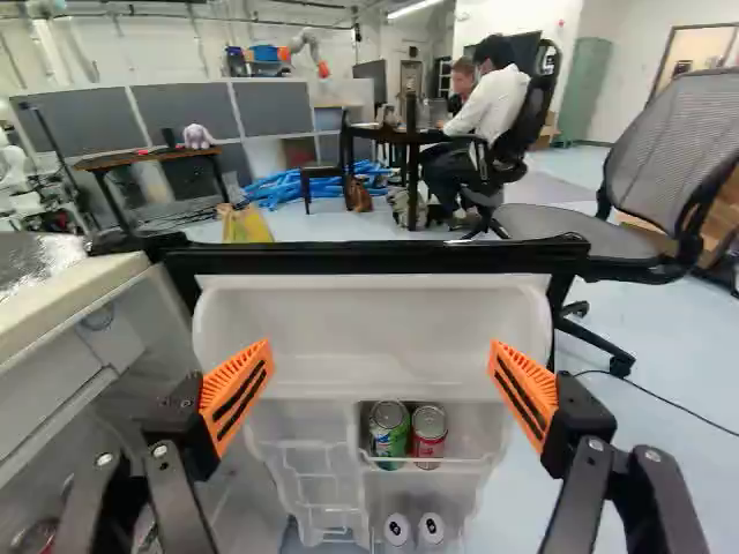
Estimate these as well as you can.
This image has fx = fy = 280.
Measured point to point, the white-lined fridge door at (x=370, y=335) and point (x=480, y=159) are 183 centimetres apart.
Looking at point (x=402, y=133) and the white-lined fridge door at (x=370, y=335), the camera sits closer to the white-lined fridge door at (x=370, y=335).
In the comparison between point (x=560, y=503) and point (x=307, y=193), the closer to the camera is point (x=560, y=503).
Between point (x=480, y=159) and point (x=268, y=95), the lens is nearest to point (x=480, y=159).
